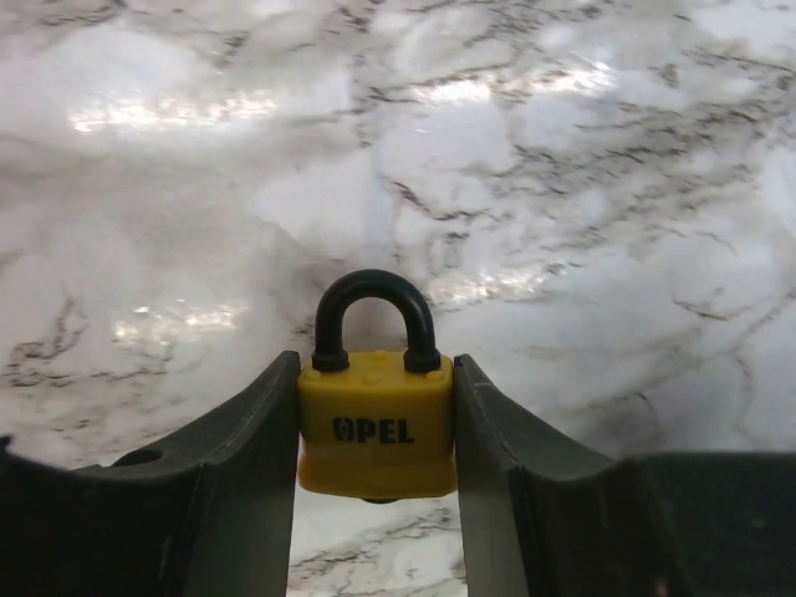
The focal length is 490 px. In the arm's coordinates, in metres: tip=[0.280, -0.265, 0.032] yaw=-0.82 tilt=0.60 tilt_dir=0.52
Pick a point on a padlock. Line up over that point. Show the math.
Padlock: at (377, 409)
Spot straight below the gripper: (380, 365)
Gap right in the image ≈ -0.003 m
Gap up in the image ≈ -0.004 m
Image right, in the arm's axes = (cos(yaw), sin(yaw)) = (cos(-0.82), sin(-0.82)) = (0.682, -0.731)
Image up, in the arm's axes = (-sin(yaw), cos(yaw)) = (0.731, 0.682)
Move = gap right × image right + gap up × image up = -0.003 × (0.682, -0.731) + (-0.004) × (0.731, 0.682) = (-0.005, -0.001) m
Goal = tip + move = (0.280, -0.265) + (-0.005, -0.001) = (0.275, -0.266) m
Distance to move = √((-0.005)² + (-0.001)²) = 0.005 m
Lined up to begin with (within 0.02 m)? 0.005 < 0.02, so yes
